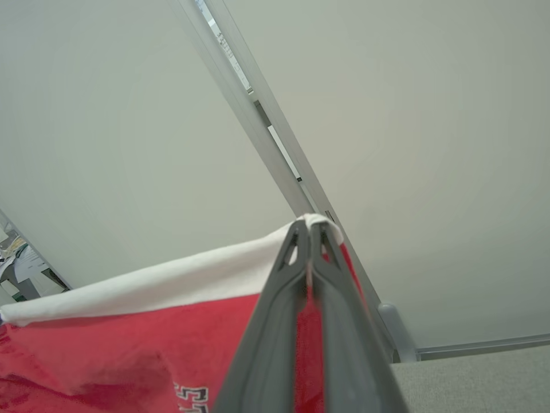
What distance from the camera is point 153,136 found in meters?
0.628

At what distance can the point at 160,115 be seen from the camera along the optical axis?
0.597 meters

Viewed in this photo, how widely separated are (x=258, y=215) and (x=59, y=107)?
535 millimetres

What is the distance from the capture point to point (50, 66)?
645 mm

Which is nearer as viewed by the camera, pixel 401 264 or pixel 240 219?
pixel 401 264

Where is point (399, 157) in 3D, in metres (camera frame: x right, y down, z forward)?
(0.211, -0.082, 0.463)

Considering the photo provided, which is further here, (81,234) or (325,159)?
(81,234)

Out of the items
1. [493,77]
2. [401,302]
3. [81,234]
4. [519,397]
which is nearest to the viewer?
[519,397]

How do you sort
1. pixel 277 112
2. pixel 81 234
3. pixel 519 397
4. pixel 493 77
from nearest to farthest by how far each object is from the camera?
1. pixel 519 397
2. pixel 493 77
3. pixel 277 112
4. pixel 81 234

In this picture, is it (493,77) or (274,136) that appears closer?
(493,77)

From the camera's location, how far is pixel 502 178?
0.418m

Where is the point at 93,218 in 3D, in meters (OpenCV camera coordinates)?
(-0.506, 0.034, 0.834)

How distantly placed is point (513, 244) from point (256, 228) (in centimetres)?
48.9

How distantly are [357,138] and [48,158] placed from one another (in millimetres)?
807

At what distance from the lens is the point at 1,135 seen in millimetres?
823

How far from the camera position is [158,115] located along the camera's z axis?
0.598 m

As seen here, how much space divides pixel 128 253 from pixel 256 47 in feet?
2.215

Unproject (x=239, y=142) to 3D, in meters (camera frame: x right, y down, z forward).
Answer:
(-0.068, -0.124, 0.561)

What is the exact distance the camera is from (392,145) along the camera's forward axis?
460 mm

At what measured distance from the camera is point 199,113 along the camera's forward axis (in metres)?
0.564

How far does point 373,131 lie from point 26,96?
2.696 feet

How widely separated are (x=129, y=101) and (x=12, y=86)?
36.3 cm

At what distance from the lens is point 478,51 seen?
14.29 inches
